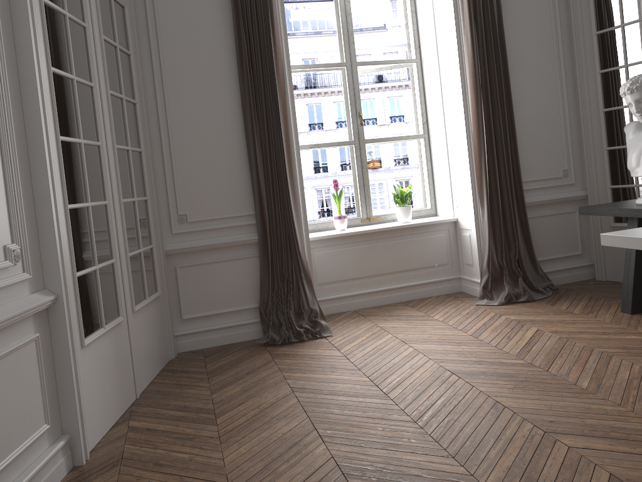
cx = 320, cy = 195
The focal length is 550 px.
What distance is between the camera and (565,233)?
5.03 metres

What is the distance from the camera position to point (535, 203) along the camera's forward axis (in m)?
4.92

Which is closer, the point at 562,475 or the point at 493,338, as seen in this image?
the point at 562,475

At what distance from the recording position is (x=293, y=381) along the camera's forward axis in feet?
10.8

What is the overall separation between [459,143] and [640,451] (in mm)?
3122

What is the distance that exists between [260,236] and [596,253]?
3.05 m

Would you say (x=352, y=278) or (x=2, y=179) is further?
(x=352, y=278)

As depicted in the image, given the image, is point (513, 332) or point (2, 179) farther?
point (513, 332)

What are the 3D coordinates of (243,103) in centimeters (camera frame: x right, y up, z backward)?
(-59, 70, -423)

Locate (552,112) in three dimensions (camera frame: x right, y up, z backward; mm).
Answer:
(2087, 758, -5007)

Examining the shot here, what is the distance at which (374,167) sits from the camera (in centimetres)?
825

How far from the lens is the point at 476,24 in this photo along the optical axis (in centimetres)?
470

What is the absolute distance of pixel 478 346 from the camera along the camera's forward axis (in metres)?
3.57

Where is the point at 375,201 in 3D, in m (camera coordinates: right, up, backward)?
(0.82, -0.08, -8.26)

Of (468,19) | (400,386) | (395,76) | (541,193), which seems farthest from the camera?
(395,76)

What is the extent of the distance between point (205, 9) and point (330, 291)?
2521 millimetres

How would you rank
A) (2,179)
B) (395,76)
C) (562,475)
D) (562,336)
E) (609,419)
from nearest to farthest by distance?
(562,475), (2,179), (609,419), (562,336), (395,76)

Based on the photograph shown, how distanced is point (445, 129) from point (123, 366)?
3.40 m

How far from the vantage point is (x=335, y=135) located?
816cm

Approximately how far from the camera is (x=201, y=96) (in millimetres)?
4212

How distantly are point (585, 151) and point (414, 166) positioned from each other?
346cm

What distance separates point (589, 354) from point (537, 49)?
287cm

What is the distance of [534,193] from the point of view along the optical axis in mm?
4961
